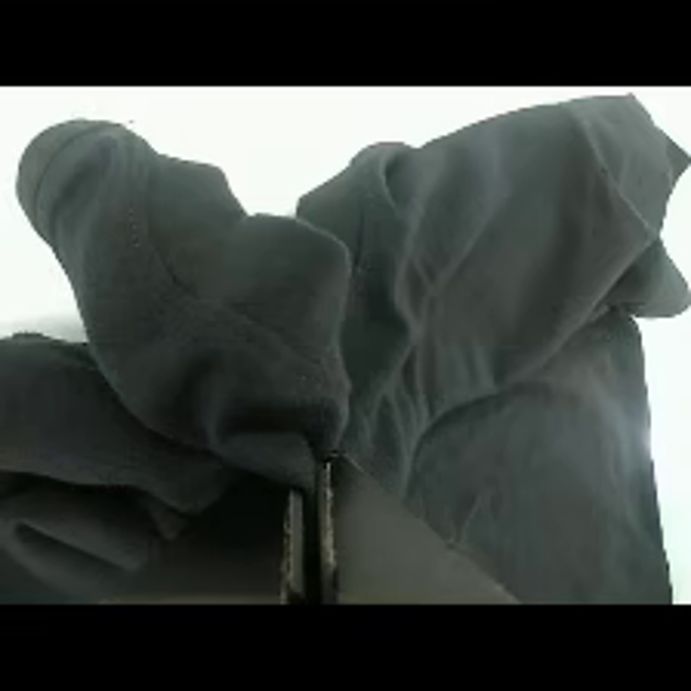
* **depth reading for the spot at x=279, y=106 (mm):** 282
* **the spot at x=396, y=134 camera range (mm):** 325
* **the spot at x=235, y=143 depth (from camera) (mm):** 270
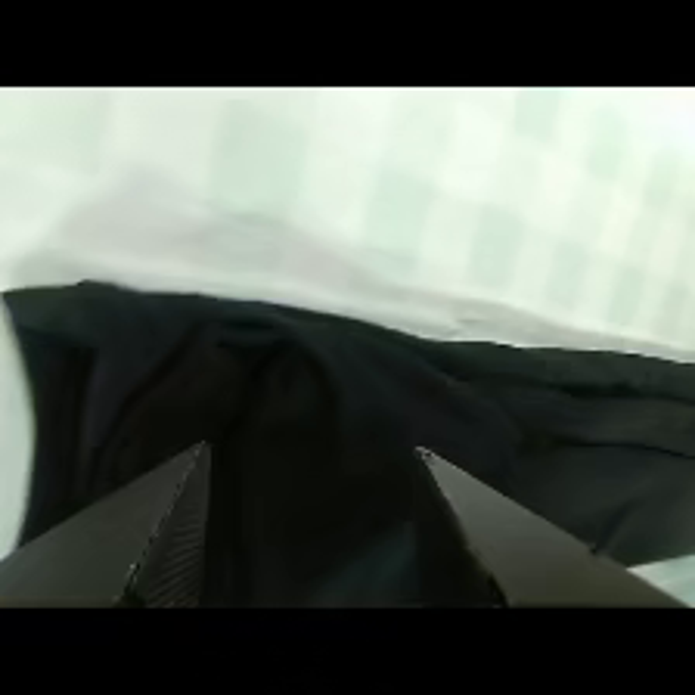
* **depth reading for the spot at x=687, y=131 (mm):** 470
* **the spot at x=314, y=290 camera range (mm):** 304
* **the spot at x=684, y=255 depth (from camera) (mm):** 517
